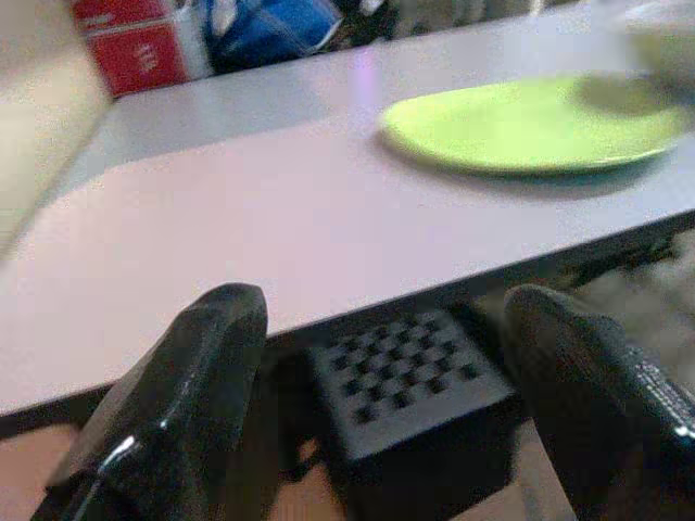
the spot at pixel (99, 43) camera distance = 77.9 centimetres
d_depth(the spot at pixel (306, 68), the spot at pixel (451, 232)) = 47.1 centimetres
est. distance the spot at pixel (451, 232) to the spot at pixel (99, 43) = 80.6 centimetres
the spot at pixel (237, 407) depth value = 8.2 centimetres
